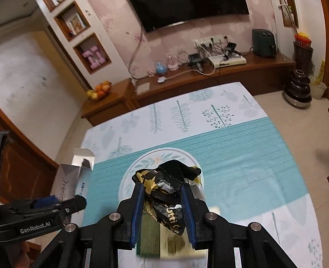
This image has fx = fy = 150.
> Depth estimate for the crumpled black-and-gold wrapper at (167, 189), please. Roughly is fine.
13 centimeters
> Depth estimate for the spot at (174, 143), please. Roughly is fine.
39 centimeters
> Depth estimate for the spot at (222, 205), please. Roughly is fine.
24 centimeters
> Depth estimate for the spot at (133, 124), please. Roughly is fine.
51 centimeters
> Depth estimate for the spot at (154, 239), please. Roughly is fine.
21 centimeters
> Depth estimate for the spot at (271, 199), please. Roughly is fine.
21 centimeters
